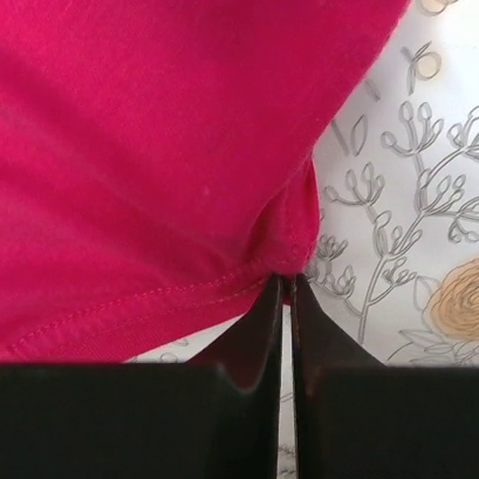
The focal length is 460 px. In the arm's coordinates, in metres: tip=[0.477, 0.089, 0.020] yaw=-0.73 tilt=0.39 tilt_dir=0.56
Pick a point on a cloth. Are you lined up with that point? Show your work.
Cloth: pixel (129, 97)
Going straight down, the gripper lands at: (286, 277)
Offset right in the image ≈ -0.041 m
Offset up in the image ≈ 0.060 m
Image right, in the arm's axes = (cos(yaw), sin(yaw)) = (cos(-0.73), sin(-0.73)) = (0.745, -0.667)
Image up, in the arm's axes = (-sin(yaw), cos(yaw)) = (0.667, 0.745)
Move = offset right × image right + offset up × image up = -0.041 × (0.745, -0.667) + 0.060 × (0.667, 0.745) = (0.009, 0.072) m
Goal = tip + move = (0.477, 0.089) + (0.009, 0.072) = (0.486, 0.161) m
Length of the move = √(0.009² + 0.072²) = 0.073 m
Lined up (within 0.02 m)? 0.073 ≥ 0.02, so no
